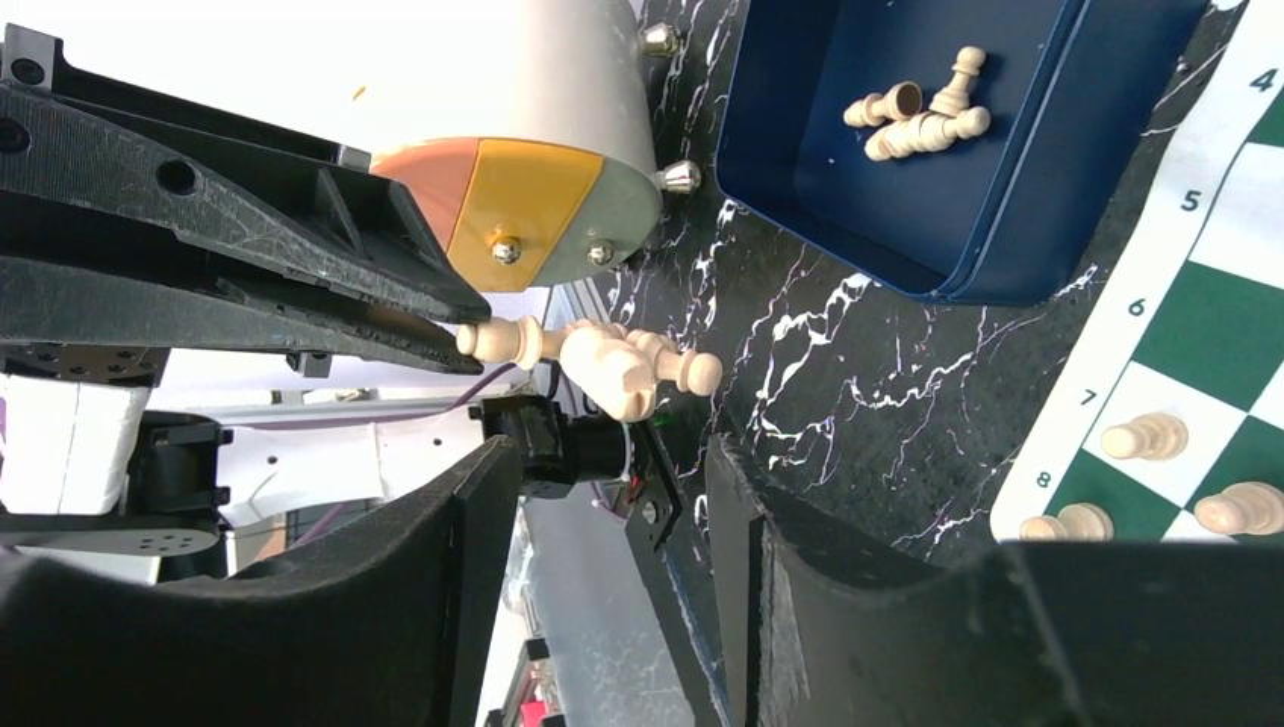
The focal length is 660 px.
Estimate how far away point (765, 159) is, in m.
0.381
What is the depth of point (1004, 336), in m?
0.274
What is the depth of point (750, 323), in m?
0.445
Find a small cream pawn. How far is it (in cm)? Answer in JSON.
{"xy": [1153, 438], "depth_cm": 21.3}
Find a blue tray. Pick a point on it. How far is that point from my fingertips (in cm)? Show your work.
Where the fingertips would meet: at (608, 448), depth ≈ 14.9 cm
Blue tray: at (1081, 44), depth ≈ 19.8 cm
Ahead = object depth - fingertip depth = 19.8 - 14.9 = 4.9 cm
Right of the fingertips ≈ 14.1 cm
Down from the fingertips ≈ -11.7 cm
Total distance = sqrt(ahead^2 + right^2 + down^2) = sqrt(4.9^2 + 14.1^2 + (-11.7)^2) = 19.0 cm
